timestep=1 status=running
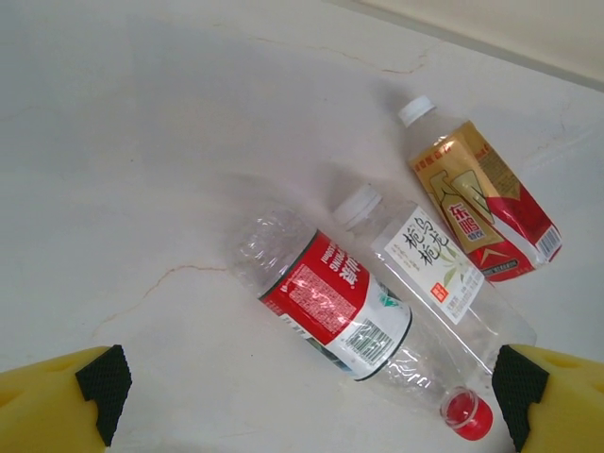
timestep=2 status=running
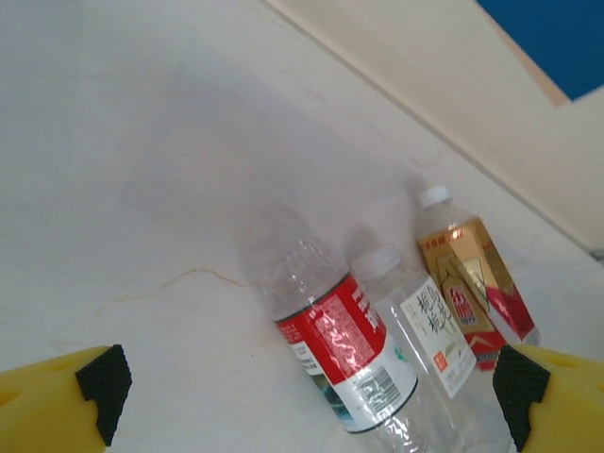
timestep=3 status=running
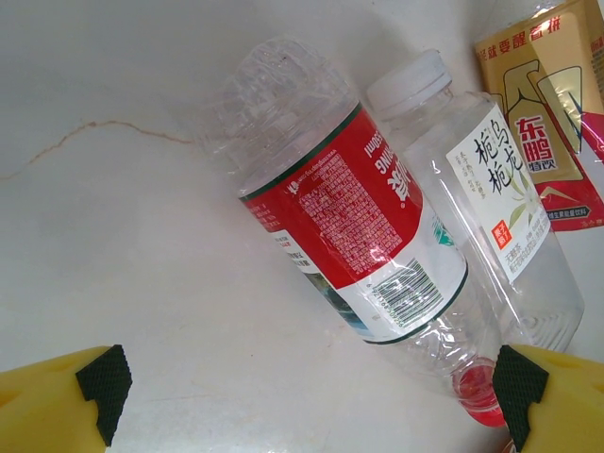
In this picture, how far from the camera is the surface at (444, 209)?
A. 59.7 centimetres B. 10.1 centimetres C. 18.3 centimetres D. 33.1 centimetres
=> C
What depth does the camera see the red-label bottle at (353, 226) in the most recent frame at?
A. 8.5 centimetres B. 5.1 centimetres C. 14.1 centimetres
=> C
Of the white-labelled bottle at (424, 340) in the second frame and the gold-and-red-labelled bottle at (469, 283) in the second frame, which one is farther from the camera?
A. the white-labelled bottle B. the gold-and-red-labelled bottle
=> B
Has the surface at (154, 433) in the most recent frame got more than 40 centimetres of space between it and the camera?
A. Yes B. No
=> B
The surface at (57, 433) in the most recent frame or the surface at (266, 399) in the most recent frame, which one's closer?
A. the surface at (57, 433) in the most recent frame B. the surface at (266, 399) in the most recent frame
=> A
